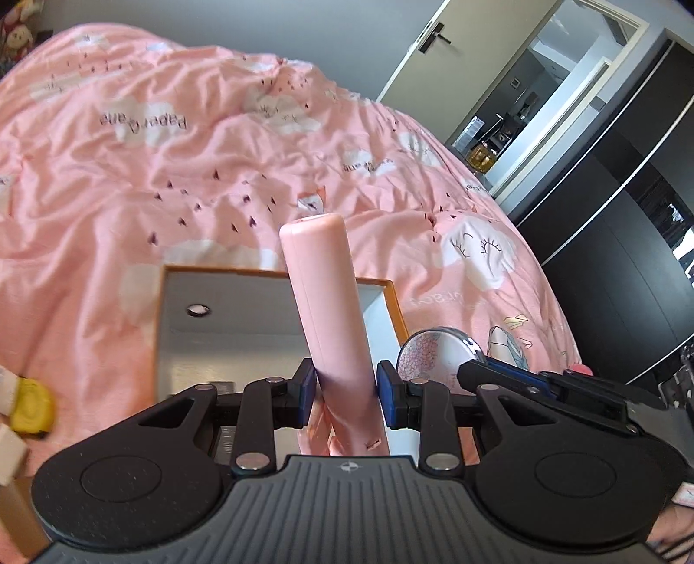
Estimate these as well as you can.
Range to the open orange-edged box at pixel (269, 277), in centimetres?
27.5 cm or so.
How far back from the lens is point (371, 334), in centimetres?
About 35.2 cm from the camera.
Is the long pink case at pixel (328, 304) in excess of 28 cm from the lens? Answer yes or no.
No.
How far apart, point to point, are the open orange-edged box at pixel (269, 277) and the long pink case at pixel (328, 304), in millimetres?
My estimate is 169 mm.
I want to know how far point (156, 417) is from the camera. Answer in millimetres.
72 mm from the camera.
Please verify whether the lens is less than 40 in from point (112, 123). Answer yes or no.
Yes.
